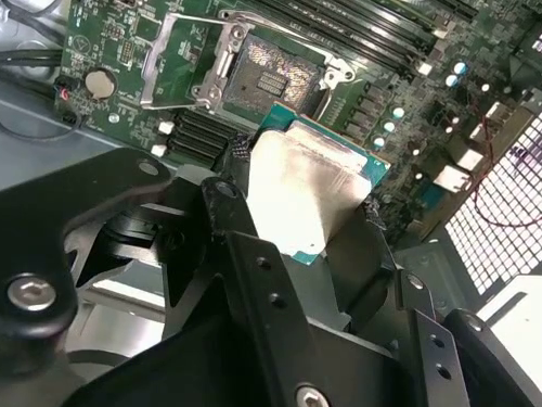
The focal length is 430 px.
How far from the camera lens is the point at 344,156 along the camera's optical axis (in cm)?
14.4

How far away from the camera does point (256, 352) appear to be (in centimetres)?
6.6

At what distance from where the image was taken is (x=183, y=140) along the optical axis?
33.5 centimetres

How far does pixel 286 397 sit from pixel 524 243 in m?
0.245

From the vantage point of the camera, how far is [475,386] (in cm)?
9.8

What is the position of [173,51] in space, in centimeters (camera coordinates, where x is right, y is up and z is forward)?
(-6.7, 10.5, 30.1)

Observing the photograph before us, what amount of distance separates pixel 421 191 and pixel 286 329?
31.4cm

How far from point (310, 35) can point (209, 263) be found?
9.46 inches

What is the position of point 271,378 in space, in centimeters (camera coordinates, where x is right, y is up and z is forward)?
(0.0, -2.5, 6.2)

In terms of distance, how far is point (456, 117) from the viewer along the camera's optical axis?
314 mm

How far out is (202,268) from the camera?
94 millimetres

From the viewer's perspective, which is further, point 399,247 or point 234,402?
point 399,247

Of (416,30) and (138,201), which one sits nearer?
(138,201)

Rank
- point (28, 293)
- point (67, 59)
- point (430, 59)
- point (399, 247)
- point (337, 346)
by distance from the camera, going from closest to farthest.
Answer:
point (28, 293), point (337, 346), point (430, 59), point (67, 59), point (399, 247)

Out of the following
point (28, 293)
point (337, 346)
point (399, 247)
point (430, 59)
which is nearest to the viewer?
point (28, 293)

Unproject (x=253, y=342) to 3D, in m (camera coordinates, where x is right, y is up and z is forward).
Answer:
(-0.003, -0.022, 0.068)

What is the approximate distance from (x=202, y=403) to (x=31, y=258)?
0.111ft

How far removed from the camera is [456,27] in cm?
28.9

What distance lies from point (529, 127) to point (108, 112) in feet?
0.978

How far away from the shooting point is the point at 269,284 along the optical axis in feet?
0.262

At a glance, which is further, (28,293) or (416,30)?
(416,30)

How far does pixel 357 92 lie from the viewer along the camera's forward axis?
1.033 feet

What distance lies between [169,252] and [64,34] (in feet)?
0.891
